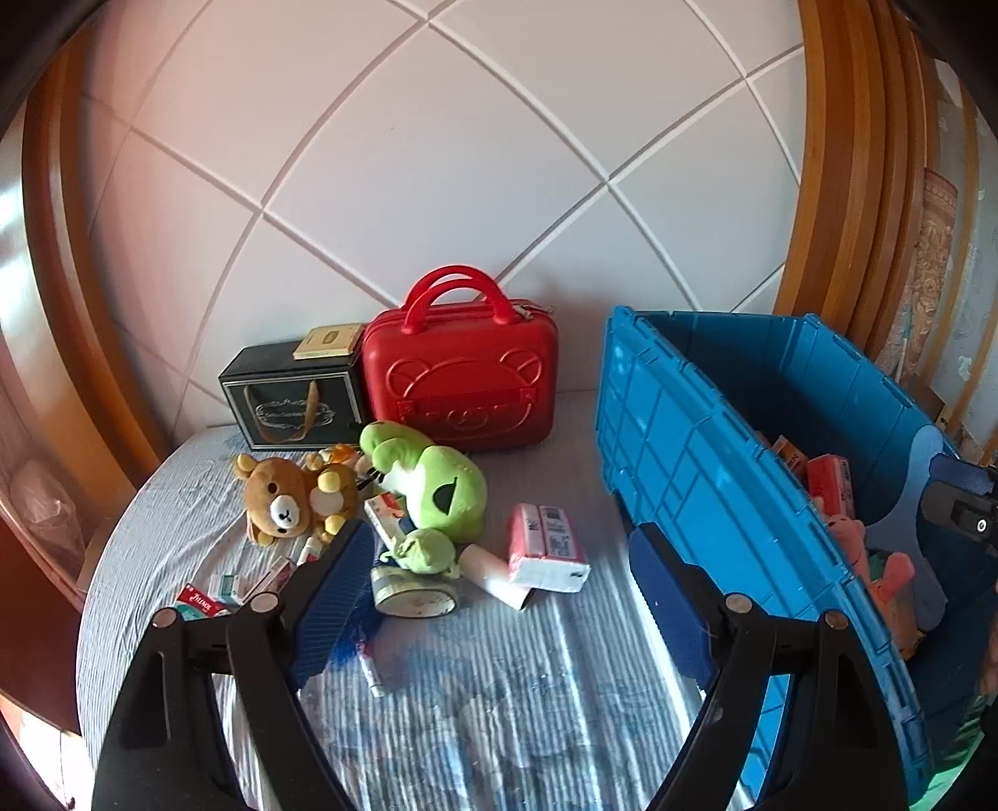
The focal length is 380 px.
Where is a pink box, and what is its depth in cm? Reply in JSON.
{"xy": [546, 553], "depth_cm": 41.3}
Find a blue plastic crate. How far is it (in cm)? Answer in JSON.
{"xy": [684, 460], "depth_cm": 30.8}
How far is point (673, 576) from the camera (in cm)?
8.5
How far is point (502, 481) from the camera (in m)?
0.62
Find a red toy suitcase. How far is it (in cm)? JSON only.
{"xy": [466, 373], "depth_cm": 54.6}
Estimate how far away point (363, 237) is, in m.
0.56
